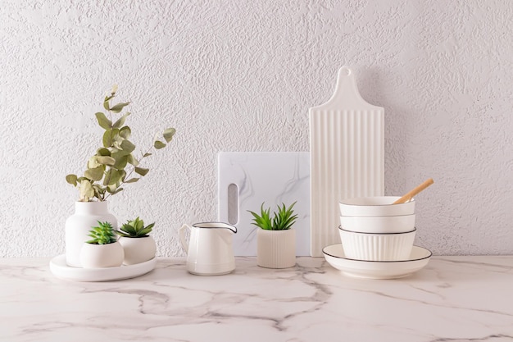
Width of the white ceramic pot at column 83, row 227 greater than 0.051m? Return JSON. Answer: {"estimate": true}
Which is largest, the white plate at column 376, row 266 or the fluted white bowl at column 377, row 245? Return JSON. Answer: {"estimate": "white plate"}
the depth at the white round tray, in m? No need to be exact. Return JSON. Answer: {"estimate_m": 1.4}
